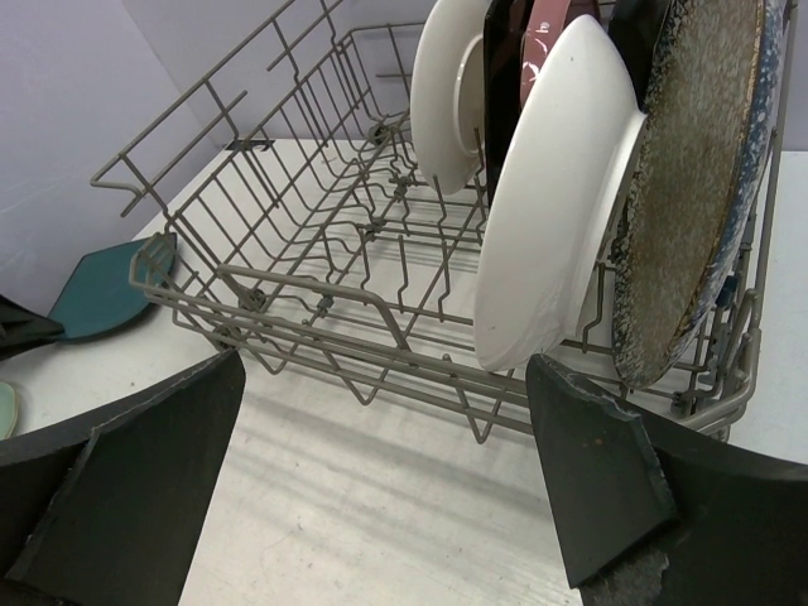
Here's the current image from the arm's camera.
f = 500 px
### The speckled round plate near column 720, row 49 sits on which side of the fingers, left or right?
right

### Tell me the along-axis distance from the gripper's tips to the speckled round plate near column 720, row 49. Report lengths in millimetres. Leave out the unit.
207

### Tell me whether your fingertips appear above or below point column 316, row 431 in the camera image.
above

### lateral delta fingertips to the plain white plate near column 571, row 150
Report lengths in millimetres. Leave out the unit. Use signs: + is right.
+69

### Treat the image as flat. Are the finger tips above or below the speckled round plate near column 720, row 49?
below

